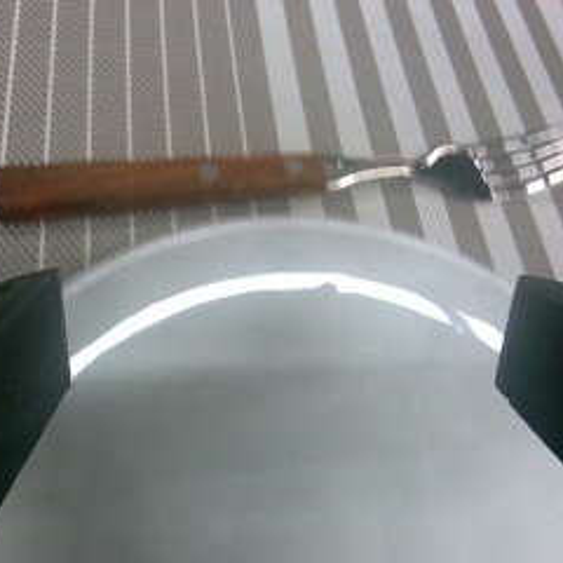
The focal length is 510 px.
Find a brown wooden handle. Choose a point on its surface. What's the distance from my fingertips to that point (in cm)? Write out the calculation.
Where the fingertips would meet: at (280, 315), depth ≈ 11.4 cm
Brown wooden handle: at (90, 188), depth ≈ 14.4 cm
Forward = object depth − fingertip depth = 14.4 − 11.4 = 3.0 cm
Right of the fingertips ≈ -5.1 cm
Down from the fingertips ≈ -3.4 cm
Straight-line distance = √(forward² + right² + down²) = √(3.0² + (-5.1)² + (-3.4)²) = 6.8 cm
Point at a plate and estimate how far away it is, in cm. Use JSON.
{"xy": [287, 428], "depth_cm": 13.3}
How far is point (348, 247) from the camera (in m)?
0.14
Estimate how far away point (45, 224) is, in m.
0.15
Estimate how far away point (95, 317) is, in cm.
12.3
